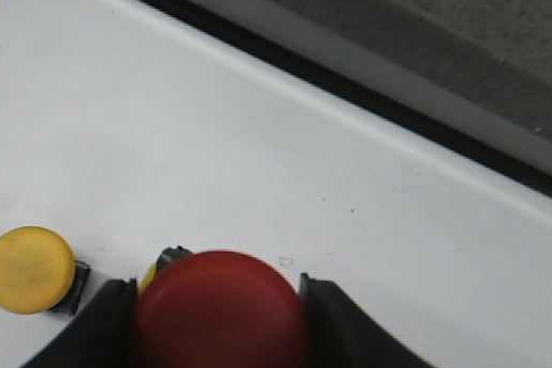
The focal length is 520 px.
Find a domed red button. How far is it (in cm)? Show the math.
Position in the image: (220, 349)
Opposite edges: (130, 350), (308, 350)
Apparent span = 308 − 130 = 178 px
Real span ≈ 3.6 cm
Depth = focal length × real span / apparent span = 520 × 3.6 / 178 = 10.5 cm
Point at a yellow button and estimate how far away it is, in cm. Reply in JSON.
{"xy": [28, 269], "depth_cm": 22.3}
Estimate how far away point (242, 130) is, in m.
0.335
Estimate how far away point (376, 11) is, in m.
0.265
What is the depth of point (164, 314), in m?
0.106
